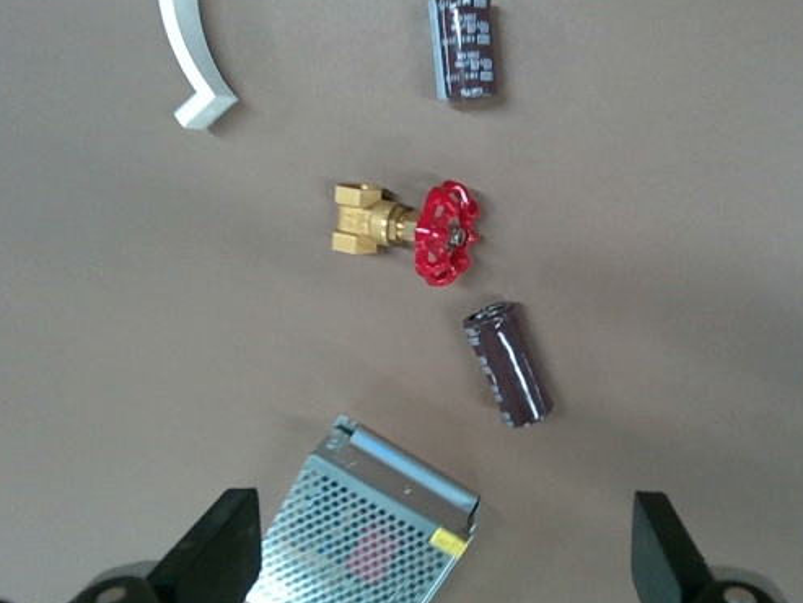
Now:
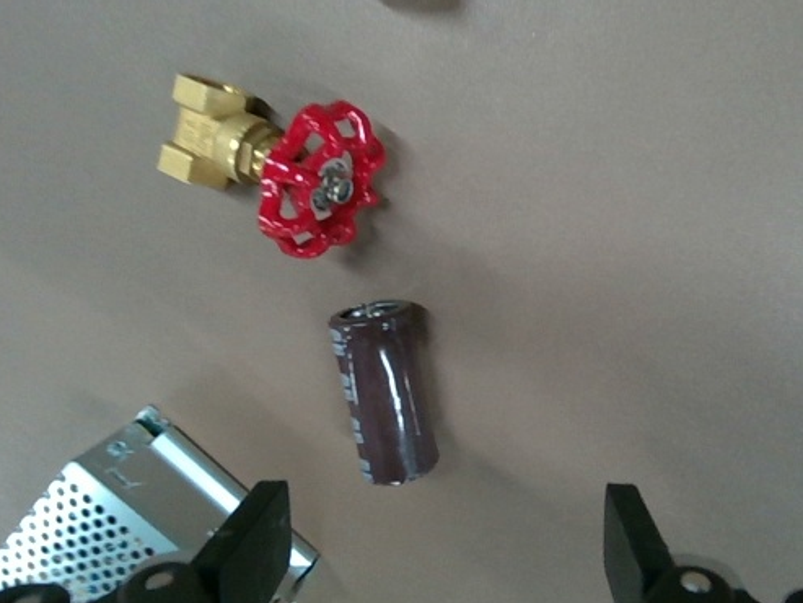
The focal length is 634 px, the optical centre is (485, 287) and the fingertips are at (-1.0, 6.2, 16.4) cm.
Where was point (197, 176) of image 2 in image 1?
[360, 248]
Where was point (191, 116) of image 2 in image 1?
[349, 210]
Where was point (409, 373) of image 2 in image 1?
[523, 349]
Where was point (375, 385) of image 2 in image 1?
[503, 360]
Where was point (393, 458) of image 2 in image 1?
[524, 408]
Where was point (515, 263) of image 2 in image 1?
[577, 260]
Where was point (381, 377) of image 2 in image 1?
[506, 354]
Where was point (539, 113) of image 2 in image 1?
[573, 158]
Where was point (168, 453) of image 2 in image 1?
[362, 444]
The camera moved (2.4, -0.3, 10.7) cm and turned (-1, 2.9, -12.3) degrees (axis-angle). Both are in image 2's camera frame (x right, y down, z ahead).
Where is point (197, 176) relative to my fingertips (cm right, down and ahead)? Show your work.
In image 1: (360, 248)
Lens distortion: small
Corrected for the turn = (360, 248) rotated by (1, -2.9, 12.3) degrees = (339, 207)
Shift in x = 339 − 197 = 142 px
Pixels from centre = 339 − 485 = -146 px
Depth = (focal length × move right − pixels from centre × move ahead) ÷ shift = (634 × 2.4 − (-146) × 10.7) ÷ 142 = (1521.6 − (-1562.2)) ÷ 142 = 3083.8 ÷ 142 = 21.7 cm
Right of the camera = (x − centre x) × depth ÷ focal length = (197 − 485) × 21.7 ÷ 634 = -9.9 cm
Down from the camera = (y − centre y) × depth ÷ focal length = (176 − 287) × 21.7 ÷ 634 = -3.8 cm
Offset = (right, down, depth) − fingertips = (-9.9, -3.8, 21.7) − (-1.0, 6.2, 16.4) = (-8.9, -10.0, 5.3) cm
If I closed now, would that point be between the fingertips? no
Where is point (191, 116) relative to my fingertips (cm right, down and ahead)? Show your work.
In image 1: (349, 210)
Lens distortion: small
Corrected for the turn = (349, 210) rotated by (1, -2.9, 12.3) degrees = (336, 167)
Shift in x = 336 − 191 = 145 px
Pixels from centre = 336 − 485 = -149 px
Depth = (focal length × move right − pixels from centre × move ahead) ÷ shift = (634 × 2.4 − (-149) × 10.7) ÷ 145 = (1521.6 − (-1594.3)) ÷ 145 = 3115.9 ÷ 145 = 21.5 cm
Right of the camera = (x − centre x) × depth ÷ focal length = (191 − 485) × 21.5 ÷ 634 = -10.0 cm
Down from the camera = (y − centre y) × depth ÷ focal length = (116 − 287) × 21.5 ÷ 634 = -5.8 cm
Offset = (right, down, depth) − fingertips = (-10.0, -5.8, 21.5) − (-1.0, 6.2, 16.4) = (-9.0, -12.0, 5.1) cm
If I closed now, would that point be between the fingertips? no
